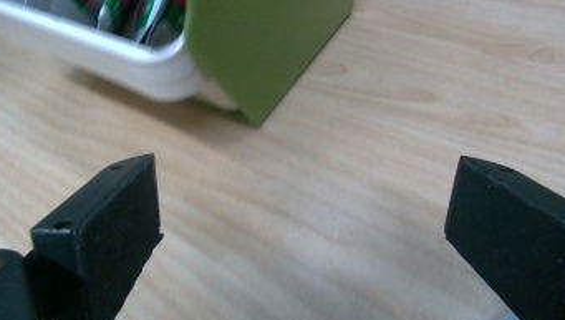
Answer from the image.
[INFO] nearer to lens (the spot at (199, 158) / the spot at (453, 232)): the spot at (453, 232)
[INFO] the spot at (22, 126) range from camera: 19.2 cm
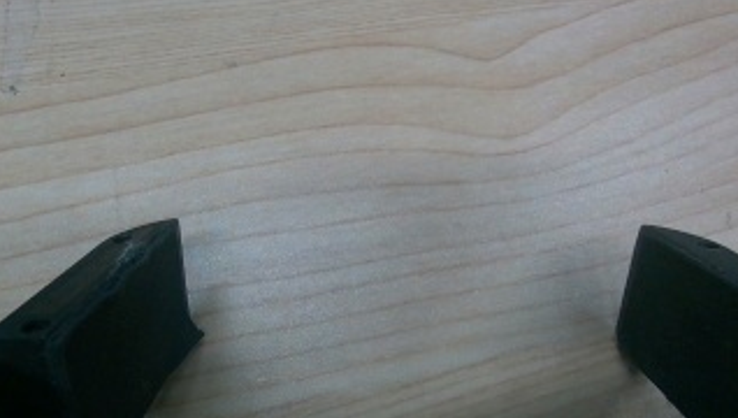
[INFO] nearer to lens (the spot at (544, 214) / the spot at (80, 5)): the spot at (544, 214)
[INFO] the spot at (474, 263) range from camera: 10.6 cm
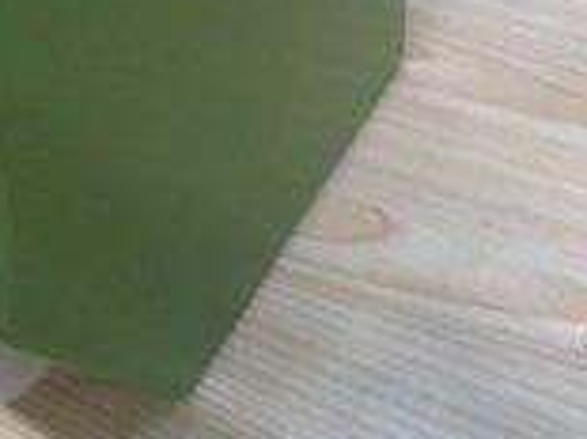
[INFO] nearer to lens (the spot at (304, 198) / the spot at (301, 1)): the spot at (301, 1)
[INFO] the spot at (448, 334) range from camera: 17.8 cm
